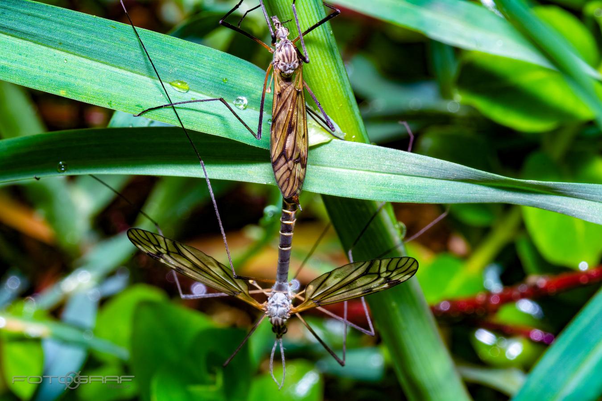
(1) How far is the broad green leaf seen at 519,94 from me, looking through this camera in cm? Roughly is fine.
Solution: About 7cm
